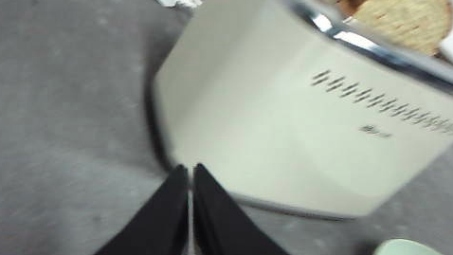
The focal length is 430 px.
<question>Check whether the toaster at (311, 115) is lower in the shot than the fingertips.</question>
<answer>no</answer>
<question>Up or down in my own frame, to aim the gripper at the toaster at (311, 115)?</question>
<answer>down</answer>
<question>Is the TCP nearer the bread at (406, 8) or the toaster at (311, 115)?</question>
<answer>toaster</answer>
